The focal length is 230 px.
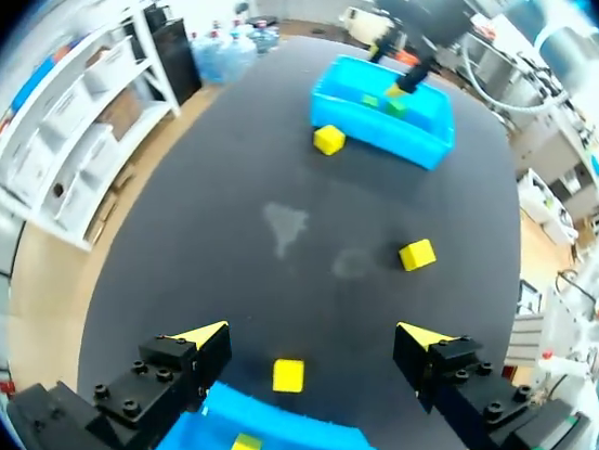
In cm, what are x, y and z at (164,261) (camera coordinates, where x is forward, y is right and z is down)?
(27.4, -18.9, 4.7)

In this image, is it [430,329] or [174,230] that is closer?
[430,329]

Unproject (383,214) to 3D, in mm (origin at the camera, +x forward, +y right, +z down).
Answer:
(303, 117, -16)

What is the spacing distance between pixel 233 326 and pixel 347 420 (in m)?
0.186

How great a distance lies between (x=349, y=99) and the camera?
0.386 metres

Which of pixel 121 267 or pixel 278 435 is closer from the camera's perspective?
pixel 278 435

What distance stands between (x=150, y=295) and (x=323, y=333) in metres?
0.238

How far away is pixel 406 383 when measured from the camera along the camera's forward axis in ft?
0.710

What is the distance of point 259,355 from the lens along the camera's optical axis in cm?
23.3

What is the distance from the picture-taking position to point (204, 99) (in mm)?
1450

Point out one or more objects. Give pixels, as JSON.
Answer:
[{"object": "bin", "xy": [307, 448]}]

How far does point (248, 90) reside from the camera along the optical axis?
40.8 cm

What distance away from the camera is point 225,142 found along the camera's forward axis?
350 millimetres

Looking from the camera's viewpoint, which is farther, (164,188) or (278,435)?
(164,188)

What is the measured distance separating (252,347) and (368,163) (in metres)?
0.307

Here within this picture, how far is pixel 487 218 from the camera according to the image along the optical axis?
308 mm

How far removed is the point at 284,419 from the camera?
0.178m

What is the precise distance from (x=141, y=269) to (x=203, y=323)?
0.127m
